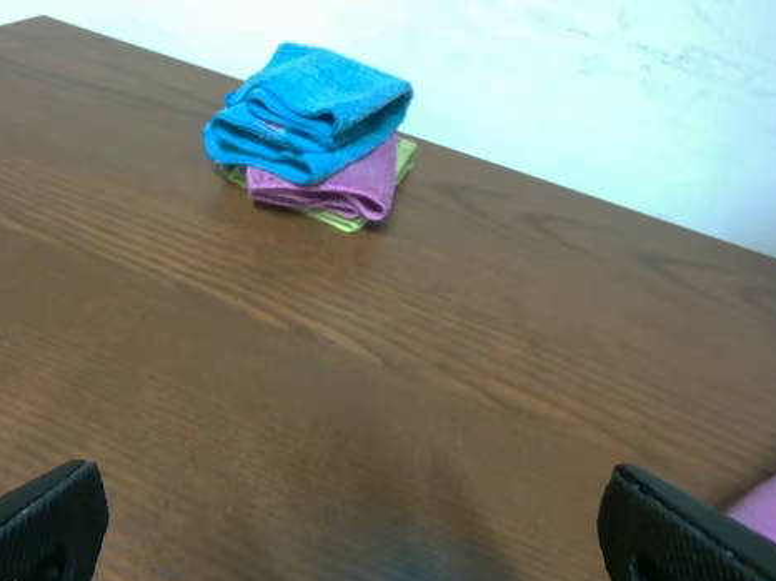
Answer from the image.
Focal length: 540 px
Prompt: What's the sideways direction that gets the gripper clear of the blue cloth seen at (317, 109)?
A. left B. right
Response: B

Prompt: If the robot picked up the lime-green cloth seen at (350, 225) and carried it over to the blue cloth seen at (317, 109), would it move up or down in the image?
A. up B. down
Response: A

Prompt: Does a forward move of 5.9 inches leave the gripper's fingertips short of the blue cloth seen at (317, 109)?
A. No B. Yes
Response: B

